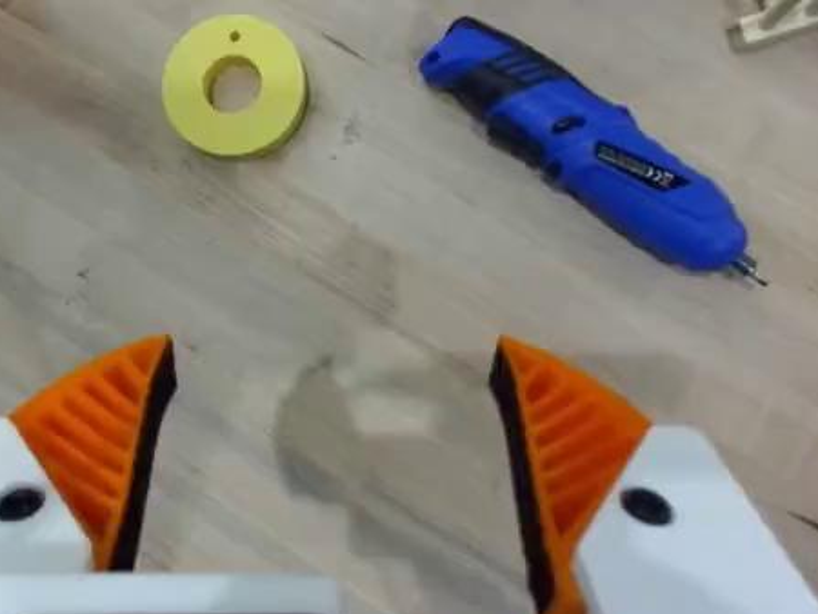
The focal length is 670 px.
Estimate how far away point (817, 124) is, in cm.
38.8
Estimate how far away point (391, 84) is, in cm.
41.4
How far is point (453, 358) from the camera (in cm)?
40.3
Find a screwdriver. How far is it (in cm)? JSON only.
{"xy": [580, 140], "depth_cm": 36.0}
